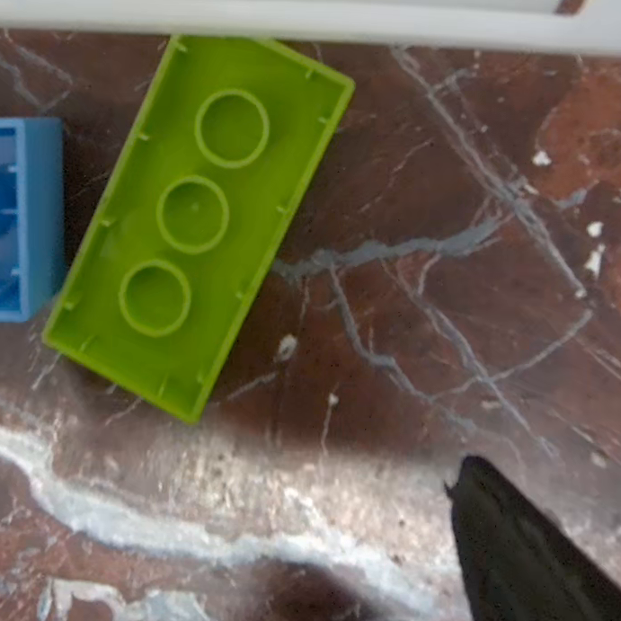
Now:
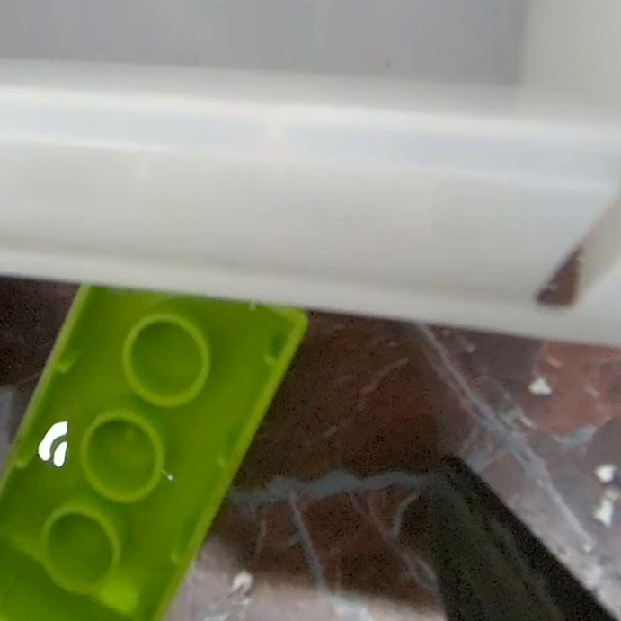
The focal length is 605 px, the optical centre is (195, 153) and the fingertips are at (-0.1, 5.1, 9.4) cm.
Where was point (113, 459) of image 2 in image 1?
[183, 223]
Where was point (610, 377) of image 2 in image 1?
[598, 147]
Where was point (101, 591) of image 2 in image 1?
[173, 333]
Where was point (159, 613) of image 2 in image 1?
[225, 346]
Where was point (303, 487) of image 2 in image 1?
[341, 257]
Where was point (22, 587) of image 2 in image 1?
[104, 334]
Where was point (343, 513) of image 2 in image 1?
[375, 277]
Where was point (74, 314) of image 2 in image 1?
[154, 87]
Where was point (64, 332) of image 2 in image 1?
[144, 107]
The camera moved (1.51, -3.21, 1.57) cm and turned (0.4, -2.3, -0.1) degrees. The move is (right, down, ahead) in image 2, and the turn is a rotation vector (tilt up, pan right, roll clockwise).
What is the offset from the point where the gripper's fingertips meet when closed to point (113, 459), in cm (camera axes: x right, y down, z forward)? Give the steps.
Same point in image 1: (183, 223)
Lens distortion: small
Without the rotation = (183, 223) rotated by (-0.4, 2.3, 0.1) degrees = (207, 227)
Parallax in y = 227 - 459 = -232 px
Pixels from centre = 227 - 153 = 74 px
Depth = (focal length * move down - pixels from centre * move ahead) / parallax = (605 * (-3.21) - 74 * 1.57) / (-232) = (-1942.05 - 116.18) / (-232) = -2058.23 / (-232) = 8.9 cm
Right of the camera ~ -1.2 cm
Down from the camera ~ 4.2 cm
From the fingertips = (right, down, depth) - fingertips = (-1.2, 4.2, 8.9) - (-0.1, 5.1, 9.4) = (-1.1, -0.9, -0.5) cm
Would the fingertips close on that exact spot? maybe
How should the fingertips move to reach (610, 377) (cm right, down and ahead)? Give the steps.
Same point in image 1: (598, 147)
Lens distortion: small
Without the rotation = (598, 147) rotated by (-0.4, 2.3, 0.1) degrees = (634, 152)
Parallax in y = 152 - 377 = -225 px
Pixels from centre = 152 - 153 = -1 px
Depth = (focal length * move down - pixels from centre * move ahead) / parallax = (605 * (-3.21) - (-1) * 1.57) / (-225) = (-1942.05 - (-1.57)) / (-225) = -1940.48 / (-225) = 8.6 cm
Right of the camera ~ 5.9 cm
Down from the camera ~ 3.0 cm
From the fingertips = (right, down, depth) - fingertips = (5.9, 3.0, 8.6) - (-0.1, 5.1, 9.4) = (6.0, -2.1, -0.8) cm
Would the fingertips close on that exact spot? no
